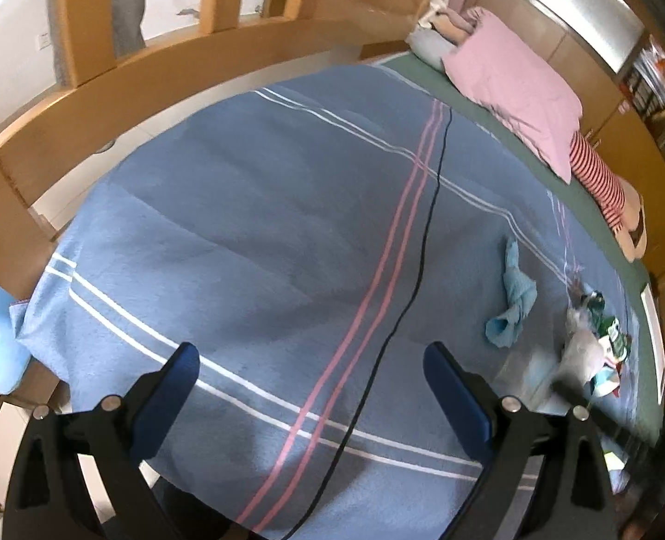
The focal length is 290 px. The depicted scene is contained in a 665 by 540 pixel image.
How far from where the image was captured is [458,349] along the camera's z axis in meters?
0.221

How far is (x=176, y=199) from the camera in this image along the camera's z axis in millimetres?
203

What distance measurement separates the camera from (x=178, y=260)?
0.588 feet

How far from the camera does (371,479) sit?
0.155 metres

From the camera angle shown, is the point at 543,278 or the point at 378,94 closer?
the point at 543,278

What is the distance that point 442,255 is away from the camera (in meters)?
0.263

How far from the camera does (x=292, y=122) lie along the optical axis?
0.956 ft

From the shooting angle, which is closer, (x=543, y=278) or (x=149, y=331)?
(x=149, y=331)

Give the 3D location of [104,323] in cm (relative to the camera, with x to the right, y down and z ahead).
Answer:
(-15.1, 3.7, 14.2)

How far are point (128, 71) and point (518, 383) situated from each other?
454 millimetres

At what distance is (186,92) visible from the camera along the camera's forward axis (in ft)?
0.715

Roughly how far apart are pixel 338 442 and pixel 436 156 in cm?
35.2

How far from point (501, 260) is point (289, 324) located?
0.257 meters

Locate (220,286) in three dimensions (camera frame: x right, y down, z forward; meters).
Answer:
(-0.075, 0.011, 0.181)

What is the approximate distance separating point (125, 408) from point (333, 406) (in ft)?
0.452

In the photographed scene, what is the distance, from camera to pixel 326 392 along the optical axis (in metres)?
0.174

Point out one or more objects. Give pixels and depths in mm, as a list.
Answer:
- wooden bed rail (136, 84): 158 mm
- blanket (275, 245): 212 mm
- pink pillow (515, 89): 523 mm

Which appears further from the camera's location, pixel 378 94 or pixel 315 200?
pixel 378 94
